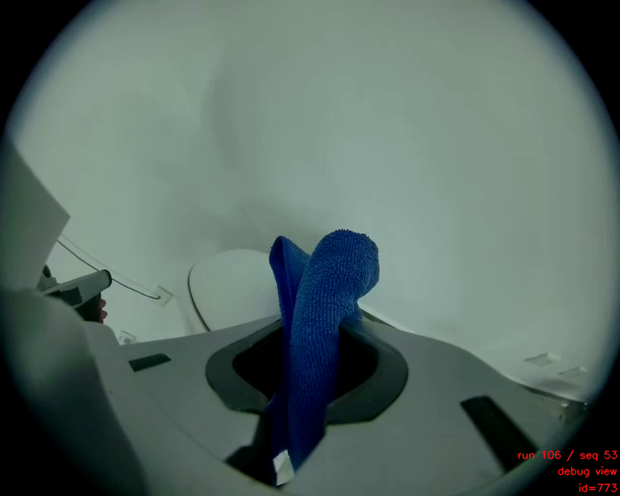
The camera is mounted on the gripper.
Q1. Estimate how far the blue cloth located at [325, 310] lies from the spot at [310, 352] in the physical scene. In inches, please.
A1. 1.0 in.

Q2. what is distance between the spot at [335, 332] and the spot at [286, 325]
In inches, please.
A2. 1.2 in.

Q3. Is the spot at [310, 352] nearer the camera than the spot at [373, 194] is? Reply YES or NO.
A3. YES.

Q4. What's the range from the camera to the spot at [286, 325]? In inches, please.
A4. 3.4 in.

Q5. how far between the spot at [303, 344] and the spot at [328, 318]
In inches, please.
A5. 0.8 in.

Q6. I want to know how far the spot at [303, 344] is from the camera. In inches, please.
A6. 2.9 in.

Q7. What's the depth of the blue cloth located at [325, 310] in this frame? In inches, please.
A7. 3.1 in.

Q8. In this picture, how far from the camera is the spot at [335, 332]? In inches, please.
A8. 3.0 in.

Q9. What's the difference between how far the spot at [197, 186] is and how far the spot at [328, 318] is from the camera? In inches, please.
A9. 16.0 in.

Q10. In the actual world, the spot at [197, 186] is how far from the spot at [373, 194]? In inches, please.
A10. 25.2 in.

